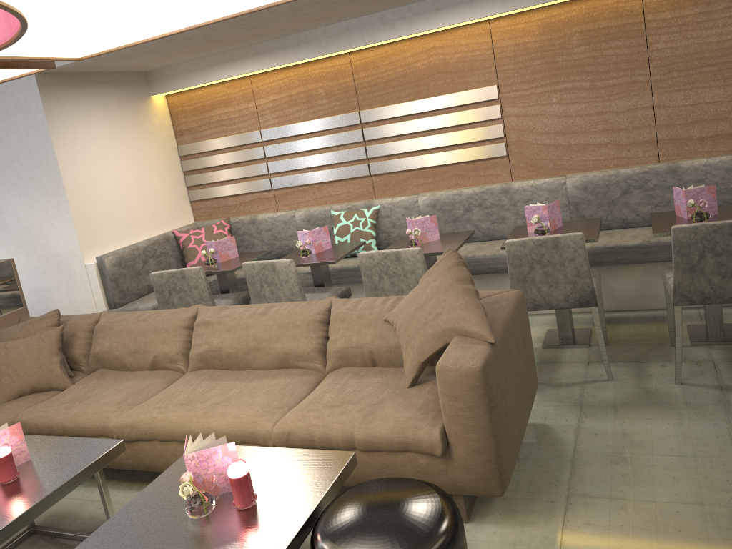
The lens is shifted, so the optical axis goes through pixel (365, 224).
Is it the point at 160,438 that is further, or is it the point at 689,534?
the point at 160,438

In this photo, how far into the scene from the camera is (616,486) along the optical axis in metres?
2.31

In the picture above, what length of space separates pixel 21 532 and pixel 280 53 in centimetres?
345

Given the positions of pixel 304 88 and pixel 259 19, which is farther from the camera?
pixel 304 88

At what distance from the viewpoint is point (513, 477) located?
8.14 feet

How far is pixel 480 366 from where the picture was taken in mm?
2085

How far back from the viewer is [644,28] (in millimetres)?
4014

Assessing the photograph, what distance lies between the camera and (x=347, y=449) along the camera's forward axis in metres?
2.34

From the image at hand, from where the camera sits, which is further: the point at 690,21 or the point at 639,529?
the point at 690,21

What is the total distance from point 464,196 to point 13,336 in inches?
117

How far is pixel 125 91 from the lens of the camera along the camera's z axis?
509 cm

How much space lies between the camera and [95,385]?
10.6 ft

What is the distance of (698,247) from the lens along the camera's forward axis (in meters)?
2.79

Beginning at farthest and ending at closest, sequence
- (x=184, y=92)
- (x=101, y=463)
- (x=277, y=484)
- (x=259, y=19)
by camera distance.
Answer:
(x=184, y=92) > (x=259, y=19) > (x=101, y=463) > (x=277, y=484)

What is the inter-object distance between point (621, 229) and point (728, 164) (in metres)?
0.73

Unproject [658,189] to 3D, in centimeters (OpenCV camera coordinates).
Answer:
(186, -23, 402)

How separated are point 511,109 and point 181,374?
2.79 m

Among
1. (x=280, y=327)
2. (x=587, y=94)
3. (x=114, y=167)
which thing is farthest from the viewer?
(x=114, y=167)

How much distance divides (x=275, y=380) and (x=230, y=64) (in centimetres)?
299

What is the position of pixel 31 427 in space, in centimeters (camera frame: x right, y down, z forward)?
(-159, 96, 300)

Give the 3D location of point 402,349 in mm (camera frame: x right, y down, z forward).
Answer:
(146, 504, 2562)

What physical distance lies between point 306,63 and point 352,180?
98cm

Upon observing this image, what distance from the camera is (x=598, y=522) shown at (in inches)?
84.4
